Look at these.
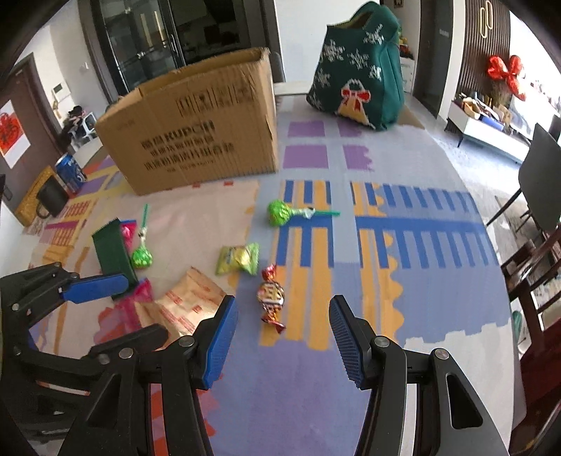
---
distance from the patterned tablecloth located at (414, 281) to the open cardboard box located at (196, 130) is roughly twenty-seven centimetres
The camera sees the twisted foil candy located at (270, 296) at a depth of seventeen centimetres.
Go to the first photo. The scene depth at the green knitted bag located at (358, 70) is twenty-four centimetres.
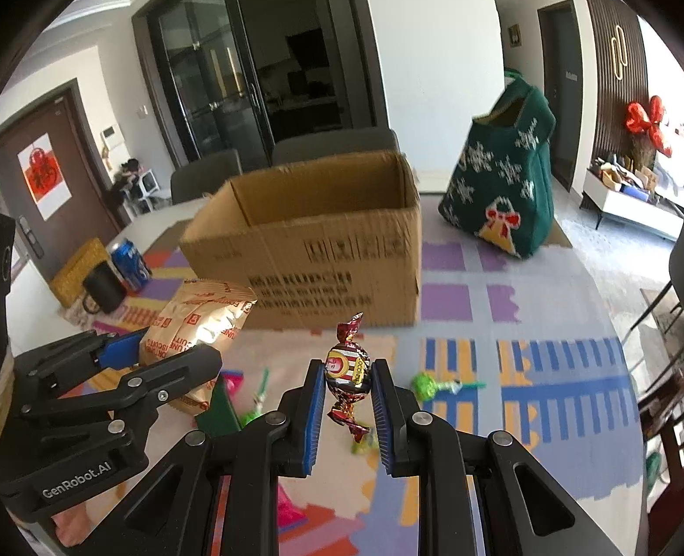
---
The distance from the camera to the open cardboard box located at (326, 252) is twenty-two centimetres.
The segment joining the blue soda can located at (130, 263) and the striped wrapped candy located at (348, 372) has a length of fifty-four centimetres.
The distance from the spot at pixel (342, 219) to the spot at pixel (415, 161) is one hundred twenty-eight centimetres.
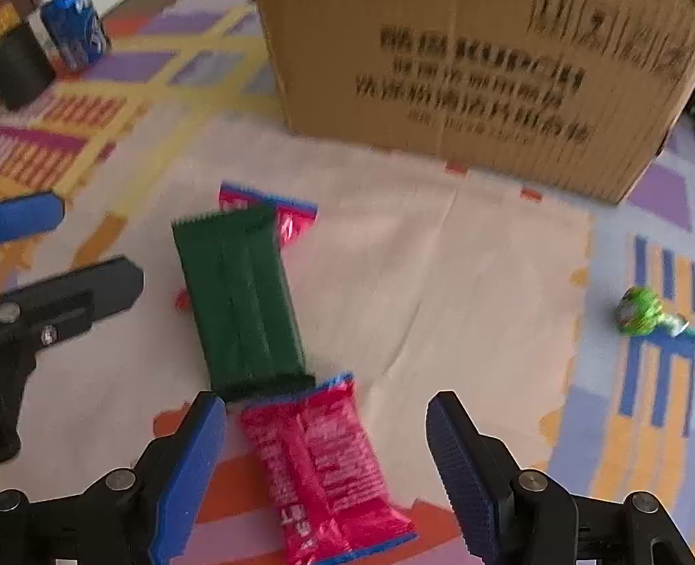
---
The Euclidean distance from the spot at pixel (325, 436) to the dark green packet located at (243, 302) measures seven centimetres.
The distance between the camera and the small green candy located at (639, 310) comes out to seventeen centimetres.
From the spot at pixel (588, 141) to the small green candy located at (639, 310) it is nine centimetres.
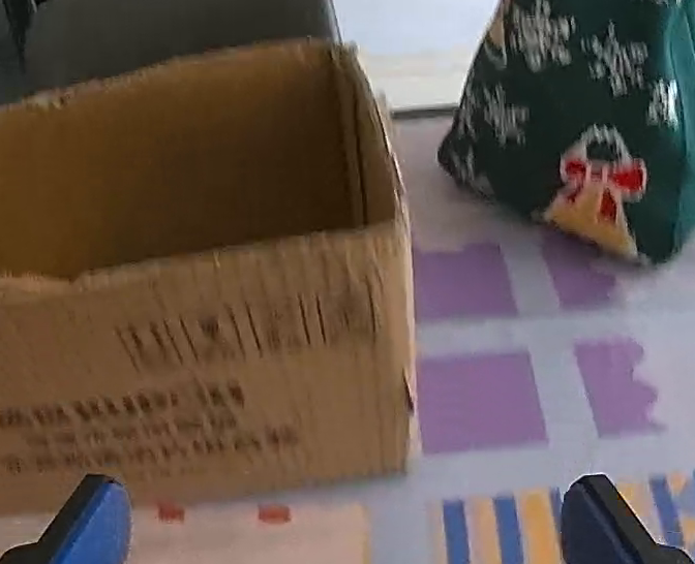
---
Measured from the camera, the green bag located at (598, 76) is thirty-one centimetres away.
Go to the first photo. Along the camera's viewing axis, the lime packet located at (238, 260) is nineteen centimetres out.
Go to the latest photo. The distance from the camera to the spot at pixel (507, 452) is twenty-nine centimetres.
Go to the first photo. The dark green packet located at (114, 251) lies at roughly nineteen centimetres from the camera.
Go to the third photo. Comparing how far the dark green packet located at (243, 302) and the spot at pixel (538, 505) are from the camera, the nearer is the spot at pixel (538, 505).
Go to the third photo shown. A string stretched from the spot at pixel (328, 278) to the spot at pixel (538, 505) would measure sixteen centimetres.
